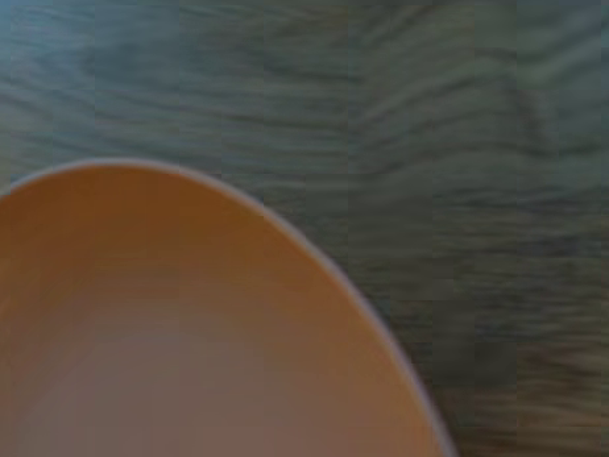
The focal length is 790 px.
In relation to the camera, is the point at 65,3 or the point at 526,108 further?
the point at 65,3

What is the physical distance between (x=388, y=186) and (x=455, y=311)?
38mm

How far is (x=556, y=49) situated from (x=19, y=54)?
0.192 meters

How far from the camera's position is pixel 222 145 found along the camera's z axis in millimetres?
240

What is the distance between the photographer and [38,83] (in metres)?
0.283

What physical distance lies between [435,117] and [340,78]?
0.031 metres

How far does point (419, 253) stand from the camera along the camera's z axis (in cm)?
20.7

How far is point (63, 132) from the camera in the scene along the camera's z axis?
27.4 cm

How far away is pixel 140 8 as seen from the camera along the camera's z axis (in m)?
0.264

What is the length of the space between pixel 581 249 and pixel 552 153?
0.024 metres

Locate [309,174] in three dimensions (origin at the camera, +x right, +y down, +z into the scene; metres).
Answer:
(0.001, -0.015, 0.225)

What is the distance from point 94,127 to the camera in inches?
10.52

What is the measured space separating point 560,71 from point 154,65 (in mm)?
128

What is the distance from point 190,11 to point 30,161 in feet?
0.266

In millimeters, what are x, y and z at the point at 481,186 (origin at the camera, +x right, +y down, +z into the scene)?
(44, -11, 201)

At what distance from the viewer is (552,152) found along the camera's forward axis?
0.194 meters

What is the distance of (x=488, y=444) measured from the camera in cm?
19.2

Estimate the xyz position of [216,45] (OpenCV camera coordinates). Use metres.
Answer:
(-0.027, -0.057, 0.246)

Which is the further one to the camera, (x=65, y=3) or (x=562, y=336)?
(x=65, y=3)

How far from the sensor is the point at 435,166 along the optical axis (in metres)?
0.207

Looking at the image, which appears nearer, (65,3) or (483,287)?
(483,287)
